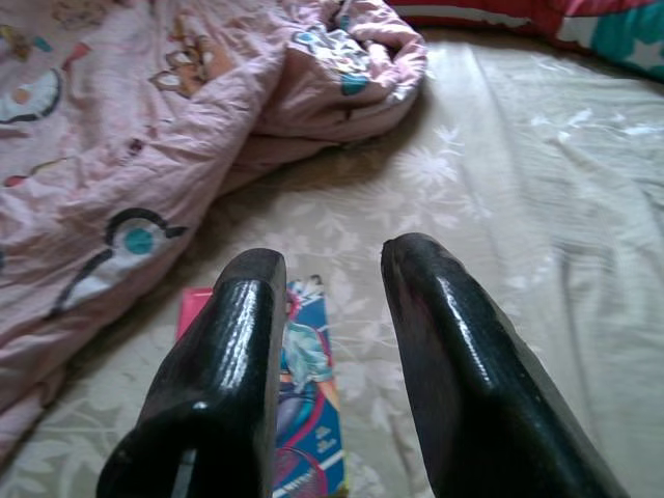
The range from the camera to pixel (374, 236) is 49 centimeters.
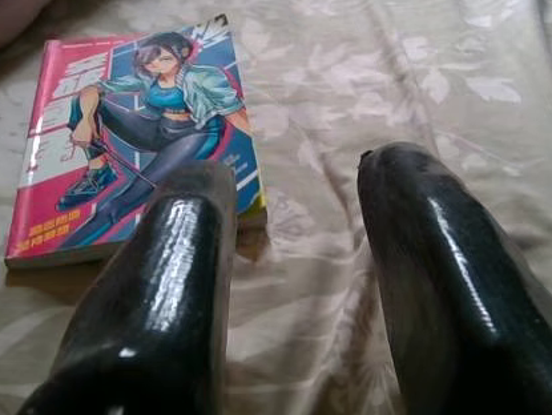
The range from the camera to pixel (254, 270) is 28 centimeters.
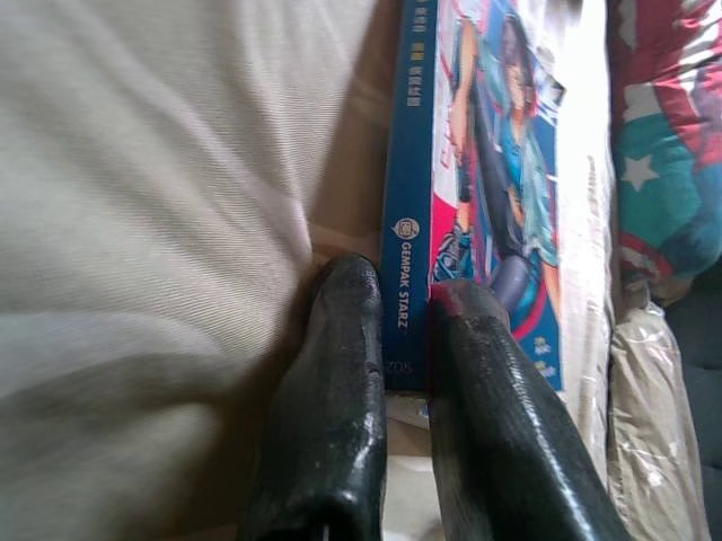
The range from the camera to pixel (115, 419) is 6 centimeters.
